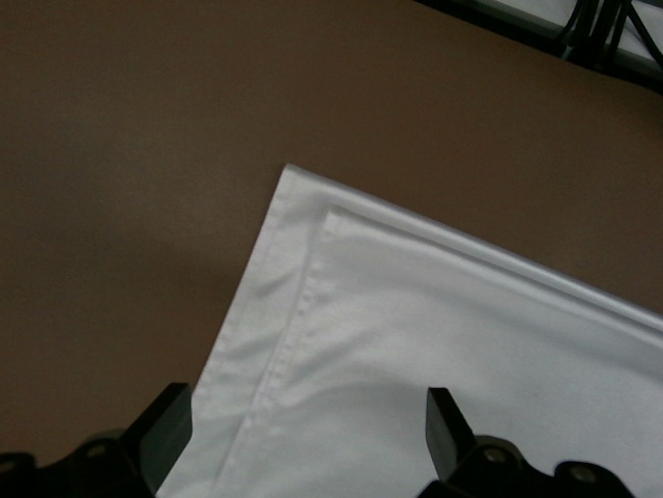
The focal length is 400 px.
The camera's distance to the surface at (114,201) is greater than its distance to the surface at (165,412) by 0.178 m.
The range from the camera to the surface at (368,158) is 0.305 m.
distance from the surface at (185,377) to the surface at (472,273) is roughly 0.232 m
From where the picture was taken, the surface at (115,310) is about 0.306 m away.
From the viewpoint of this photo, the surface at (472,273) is 0.301 m away.
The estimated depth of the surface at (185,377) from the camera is 0.306 m.
